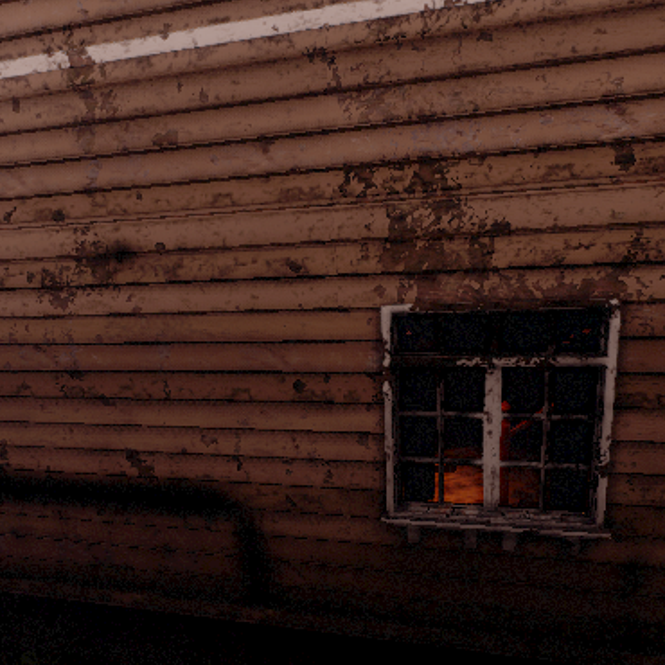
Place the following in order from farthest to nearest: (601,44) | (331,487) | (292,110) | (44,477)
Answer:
1. (44,477)
2. (331,487)
3. (292,110)
4. (601,44)

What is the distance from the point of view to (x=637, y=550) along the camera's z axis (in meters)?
3.54

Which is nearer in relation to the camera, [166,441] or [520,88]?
[520,88]

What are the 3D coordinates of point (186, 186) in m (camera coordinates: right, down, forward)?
(-0.98, -0.94, 4.05)

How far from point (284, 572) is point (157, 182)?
117 inches

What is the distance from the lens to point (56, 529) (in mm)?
4819

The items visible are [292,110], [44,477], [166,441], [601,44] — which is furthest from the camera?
[44,477]

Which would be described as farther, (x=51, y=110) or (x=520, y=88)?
(x=51, y=110)

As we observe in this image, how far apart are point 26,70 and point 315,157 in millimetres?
2130

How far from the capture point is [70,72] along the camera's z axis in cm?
415

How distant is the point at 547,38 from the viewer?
3.35 meters

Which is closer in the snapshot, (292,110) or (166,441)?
(292,110)

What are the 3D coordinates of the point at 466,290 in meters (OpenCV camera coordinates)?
(0.83, -0.23, 3.63)

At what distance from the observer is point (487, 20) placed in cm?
341

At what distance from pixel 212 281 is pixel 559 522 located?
2848 millimetres

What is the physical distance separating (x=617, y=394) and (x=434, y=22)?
2392 millimetres

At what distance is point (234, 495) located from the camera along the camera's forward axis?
14.1 feet

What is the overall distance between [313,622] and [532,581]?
1.67 m

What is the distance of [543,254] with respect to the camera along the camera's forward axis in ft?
11.4

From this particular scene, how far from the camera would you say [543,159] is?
3.43 m

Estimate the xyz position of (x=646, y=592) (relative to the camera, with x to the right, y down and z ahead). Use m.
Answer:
(2.07, 1.72, 3.55)

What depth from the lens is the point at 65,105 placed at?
13.8ft

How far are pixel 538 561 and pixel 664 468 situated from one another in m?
1.01
